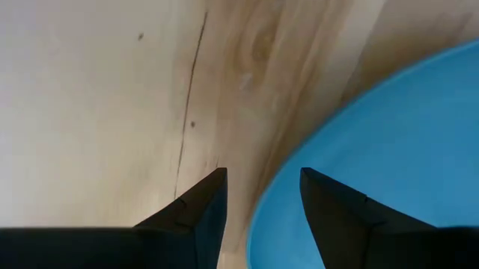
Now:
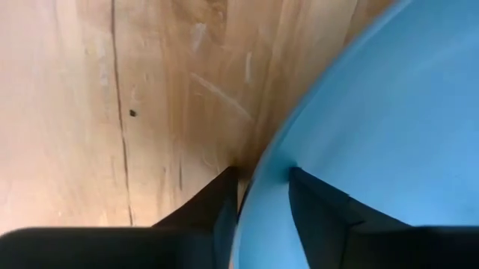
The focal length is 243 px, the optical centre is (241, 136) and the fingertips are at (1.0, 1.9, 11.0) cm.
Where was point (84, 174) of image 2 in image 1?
[151, 161]
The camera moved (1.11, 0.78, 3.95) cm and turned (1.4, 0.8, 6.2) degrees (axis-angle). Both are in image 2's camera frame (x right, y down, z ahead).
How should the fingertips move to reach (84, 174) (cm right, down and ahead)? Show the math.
In image 1: (151, 161)
Lens distortion: small
With the camera's turn undone = (151, 161) rotated by (-1.4, -0.8, -6.2) degrees = (150, 177)
Shift in x = 150 - 84 = 66 px
Pixels from centre = 150 - 241 = -91 px
Depth = (focal length * move right - pixels from centre * move ahead) / shift = (243 * 1.11 - (-91) * 3.95) / 66 = (269.73 - (-359.45)) / 66 = 629.18 / 66 = 9.5 cm
Right of the camera = (x - centre x) * depth / focal length = (84 - 241) * 9.5 / 243 = -6.1 cm
Down from the camera = (y - centre y) * depth / focal length = (174 - 136) * 9.5 / 243 = 1.5 cm
Offset = (right, down, depth) - fingertips = (-6.1, 1.5, 9.5) - (1.0, 1.9, 11.0) = (-7.1, -0.4, -1.5) cm
Between the fingers? no
